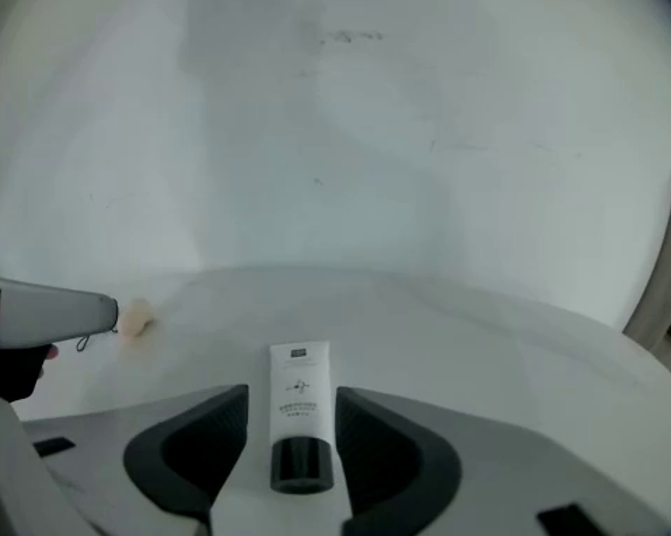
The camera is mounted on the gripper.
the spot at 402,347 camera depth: 0.176m
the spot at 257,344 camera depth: 0.185m
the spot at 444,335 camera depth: 0.183m
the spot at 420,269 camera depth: 0.313m
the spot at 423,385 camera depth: 0.141m
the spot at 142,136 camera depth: 0.231m
